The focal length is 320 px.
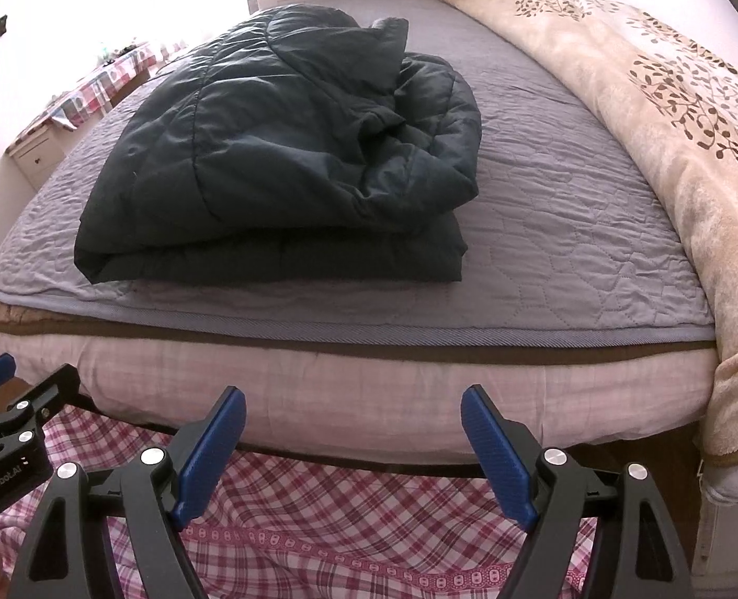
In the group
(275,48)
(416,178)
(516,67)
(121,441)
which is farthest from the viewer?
(516,67)

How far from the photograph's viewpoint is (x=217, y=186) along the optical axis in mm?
135

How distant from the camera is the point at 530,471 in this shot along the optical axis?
0.067m

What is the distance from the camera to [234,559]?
0.542 ft

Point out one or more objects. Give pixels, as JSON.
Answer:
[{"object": "beige blanket", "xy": [668, 123]}]

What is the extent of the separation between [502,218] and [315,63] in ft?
0.608

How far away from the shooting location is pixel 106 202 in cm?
14.6

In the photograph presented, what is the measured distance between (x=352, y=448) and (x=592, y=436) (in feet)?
0.586

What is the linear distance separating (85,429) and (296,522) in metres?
0.222

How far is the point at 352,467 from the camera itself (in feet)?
0.727

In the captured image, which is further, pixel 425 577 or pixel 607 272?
pixel 607 272

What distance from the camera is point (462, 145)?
14.9 cm

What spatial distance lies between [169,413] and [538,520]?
251 millimetres

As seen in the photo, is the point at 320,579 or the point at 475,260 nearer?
the point at 320,579

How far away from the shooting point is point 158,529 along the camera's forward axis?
42 millimetres

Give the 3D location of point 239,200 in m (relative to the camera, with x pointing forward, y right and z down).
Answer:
(0.137, -0.059, -0.046)

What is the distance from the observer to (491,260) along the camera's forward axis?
22.4 centimetres

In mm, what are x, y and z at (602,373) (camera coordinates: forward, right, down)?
(185, 170, 52)
